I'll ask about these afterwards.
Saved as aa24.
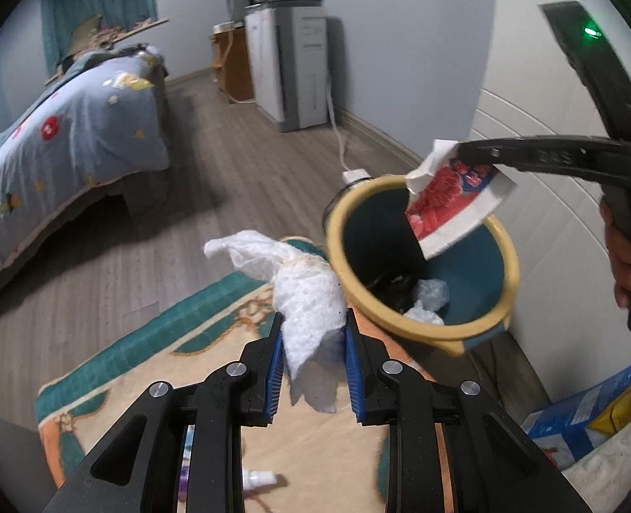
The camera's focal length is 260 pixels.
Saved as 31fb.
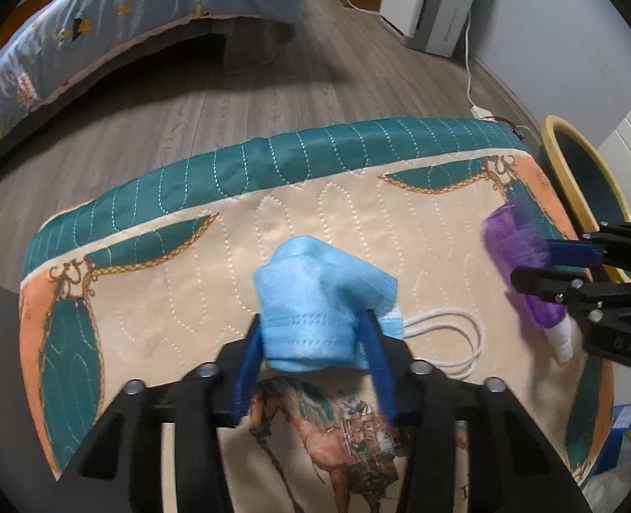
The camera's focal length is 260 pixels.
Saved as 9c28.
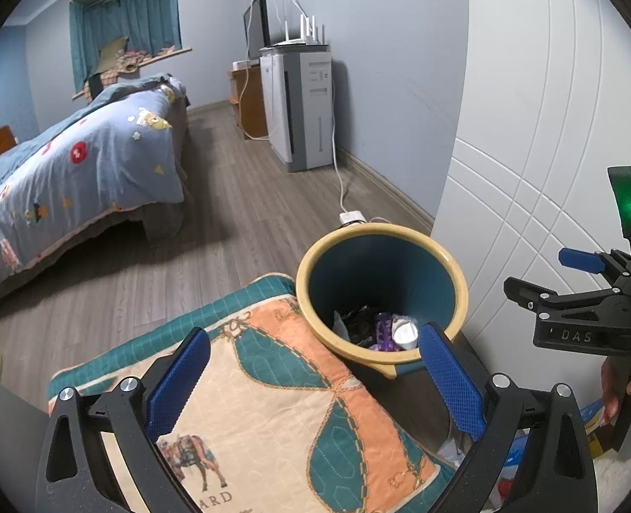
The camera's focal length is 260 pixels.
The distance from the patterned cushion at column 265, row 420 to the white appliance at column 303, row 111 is 110.2 cm.
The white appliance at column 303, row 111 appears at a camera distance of 100.0 cm.
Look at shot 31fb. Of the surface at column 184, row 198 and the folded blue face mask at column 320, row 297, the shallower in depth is the folded blue face mask at column 320, row 297.
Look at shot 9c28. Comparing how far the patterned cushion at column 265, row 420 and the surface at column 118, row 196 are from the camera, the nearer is the patterned cushion at column 265, row 420.
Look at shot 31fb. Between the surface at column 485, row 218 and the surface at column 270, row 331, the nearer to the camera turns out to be the surface at column 270, row 331.
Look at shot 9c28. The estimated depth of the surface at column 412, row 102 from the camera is 66.8 cm.
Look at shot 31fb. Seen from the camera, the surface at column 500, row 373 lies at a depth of 12.0 cm.
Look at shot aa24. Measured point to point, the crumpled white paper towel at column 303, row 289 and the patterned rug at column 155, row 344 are 23.2 cm apart.
